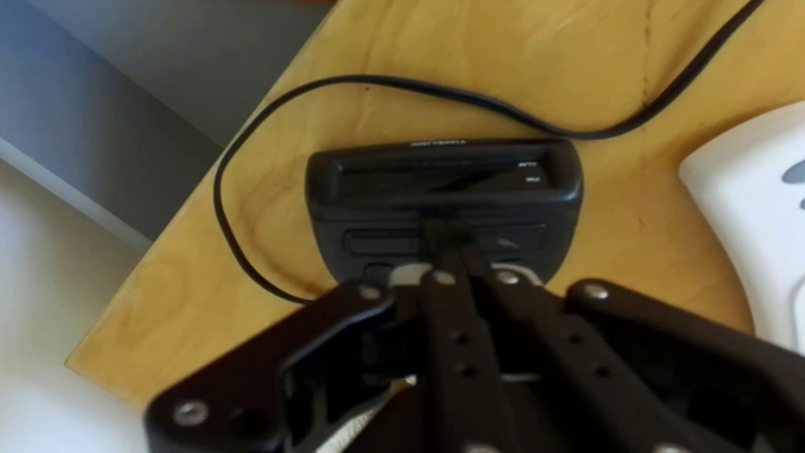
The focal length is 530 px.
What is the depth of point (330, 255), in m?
0.201
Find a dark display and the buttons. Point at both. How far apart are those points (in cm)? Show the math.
Dark display: pixel (441, 180), depth ≈ 19.7 cm
Buttons: pixel (382, 242), depth ≈ 19.3 cm
Offset across the image ≈ 3.2 cm
Depth offset = 19.7 - 19.3 = 0.4 cm
Total distance = sqrt(offset across the image^2 + depth offset^2) = sqrt(3.2^2 + 0.4^2) = 3.2 cm
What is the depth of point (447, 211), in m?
0.188
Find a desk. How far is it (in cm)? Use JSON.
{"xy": [513, 22], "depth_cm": 19.0}
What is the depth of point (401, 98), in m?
0.207
